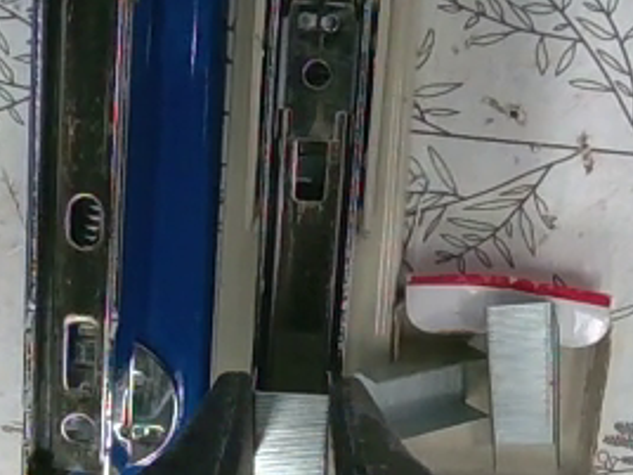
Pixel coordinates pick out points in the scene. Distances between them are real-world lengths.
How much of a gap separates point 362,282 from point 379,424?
0.046 m

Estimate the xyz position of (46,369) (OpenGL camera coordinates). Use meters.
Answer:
(-0.046, -0.023, -0.157)

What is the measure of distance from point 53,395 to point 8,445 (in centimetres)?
4.5

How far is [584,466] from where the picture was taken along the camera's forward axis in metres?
0.183

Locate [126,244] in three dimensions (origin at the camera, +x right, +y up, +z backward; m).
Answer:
(-0.032, -0.001, -0.155)

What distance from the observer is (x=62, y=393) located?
0.517ft

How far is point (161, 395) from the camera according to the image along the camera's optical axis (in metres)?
0.178

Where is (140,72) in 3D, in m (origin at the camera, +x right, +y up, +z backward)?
(-0.028, 0.026, -0.149)

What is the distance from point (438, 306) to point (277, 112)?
4.9 cm

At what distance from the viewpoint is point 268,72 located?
0.483 ft

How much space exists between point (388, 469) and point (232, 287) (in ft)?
0.261

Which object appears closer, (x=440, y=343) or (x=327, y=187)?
(x=327, y=187)

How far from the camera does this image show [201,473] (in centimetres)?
9.9

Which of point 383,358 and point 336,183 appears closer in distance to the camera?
point 336,183

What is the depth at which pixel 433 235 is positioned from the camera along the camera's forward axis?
178 mm

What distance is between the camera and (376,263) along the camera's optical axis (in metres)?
0.165

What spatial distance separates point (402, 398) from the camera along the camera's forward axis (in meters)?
0.170

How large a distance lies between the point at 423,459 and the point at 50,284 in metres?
0.082

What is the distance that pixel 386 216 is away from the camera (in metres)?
0.170

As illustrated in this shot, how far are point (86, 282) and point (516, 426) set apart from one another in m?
0.086
